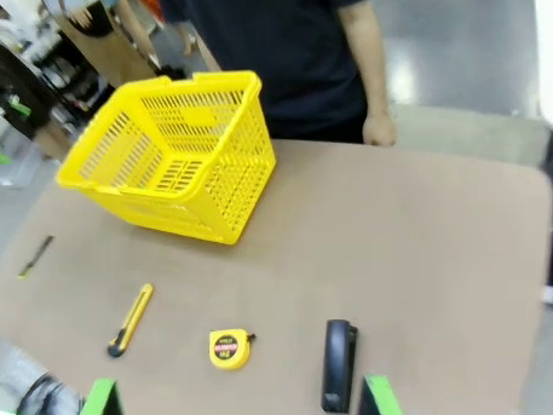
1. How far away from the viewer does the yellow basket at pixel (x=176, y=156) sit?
I'd estimate 93.3 cm.
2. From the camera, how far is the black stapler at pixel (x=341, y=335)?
52.4 cm from the camera.
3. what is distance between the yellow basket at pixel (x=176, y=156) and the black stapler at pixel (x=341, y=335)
Close to 57.5 cm.
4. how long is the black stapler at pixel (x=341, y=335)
It's 11.3 cm long.
